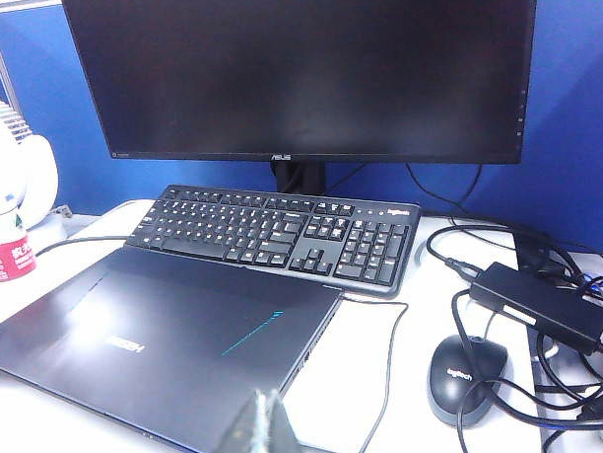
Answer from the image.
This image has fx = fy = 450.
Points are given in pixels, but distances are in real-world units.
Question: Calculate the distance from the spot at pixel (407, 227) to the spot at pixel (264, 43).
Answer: approximately 29.9cm

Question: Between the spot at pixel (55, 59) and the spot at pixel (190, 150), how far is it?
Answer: approximately 39.6cm

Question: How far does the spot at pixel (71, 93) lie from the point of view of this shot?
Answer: approximately 87.9cm

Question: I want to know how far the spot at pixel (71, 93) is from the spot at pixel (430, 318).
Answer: approximately 78.9cm

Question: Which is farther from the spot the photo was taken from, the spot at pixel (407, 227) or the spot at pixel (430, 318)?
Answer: the spot at pixel (407, 227)

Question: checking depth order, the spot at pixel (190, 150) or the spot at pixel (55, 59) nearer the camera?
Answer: the spot at pixel (190, 150)

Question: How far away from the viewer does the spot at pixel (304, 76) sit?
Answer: approximately 57.1cm

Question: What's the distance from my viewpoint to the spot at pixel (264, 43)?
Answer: approximately 56.8cm

